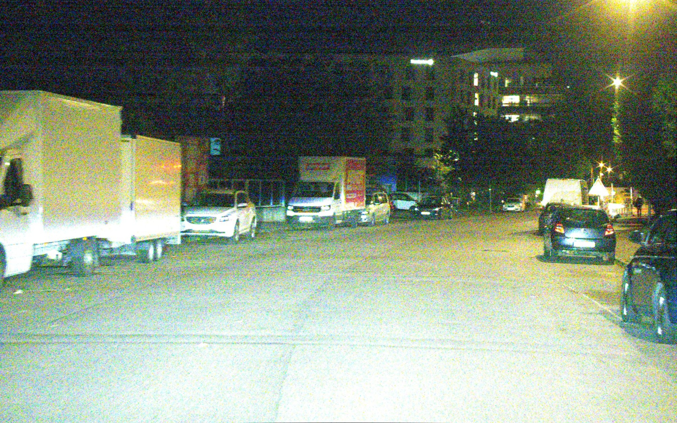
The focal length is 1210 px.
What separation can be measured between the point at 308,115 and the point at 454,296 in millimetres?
43630

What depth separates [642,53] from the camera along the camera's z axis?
59.9 meters

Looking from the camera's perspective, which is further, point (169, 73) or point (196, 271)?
point (169, 73)

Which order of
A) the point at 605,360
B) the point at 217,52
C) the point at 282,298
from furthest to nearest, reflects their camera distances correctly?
the point at 217,52
the point at 282,298
the point at 605,360

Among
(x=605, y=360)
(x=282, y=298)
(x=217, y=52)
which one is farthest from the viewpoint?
(x=217, y=52)

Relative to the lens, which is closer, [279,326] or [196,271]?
[279,326]

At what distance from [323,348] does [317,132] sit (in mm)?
48143

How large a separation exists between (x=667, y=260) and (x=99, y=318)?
22.5 feet

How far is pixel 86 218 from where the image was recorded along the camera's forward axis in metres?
20.9

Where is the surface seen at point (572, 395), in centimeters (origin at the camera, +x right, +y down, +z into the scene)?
(193, 153, 987)

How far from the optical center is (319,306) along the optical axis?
55.2 ft

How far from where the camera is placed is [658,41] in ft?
192

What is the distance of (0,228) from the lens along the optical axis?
17.6m

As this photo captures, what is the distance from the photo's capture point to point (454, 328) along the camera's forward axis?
14.4 metres

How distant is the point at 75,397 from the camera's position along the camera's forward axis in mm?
8946

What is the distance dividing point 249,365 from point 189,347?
1.54 metres

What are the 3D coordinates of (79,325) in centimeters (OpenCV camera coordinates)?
(-303, 138, 1426)

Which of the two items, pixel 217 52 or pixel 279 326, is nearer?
pixel 279 326

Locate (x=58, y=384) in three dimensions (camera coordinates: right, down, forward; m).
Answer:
(-2.24, 1.41, 9.71)

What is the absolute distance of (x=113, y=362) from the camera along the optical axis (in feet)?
36.0

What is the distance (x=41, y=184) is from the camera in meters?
19.3

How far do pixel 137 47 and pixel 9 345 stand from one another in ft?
76.3

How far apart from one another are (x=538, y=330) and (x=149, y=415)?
7.27 metres
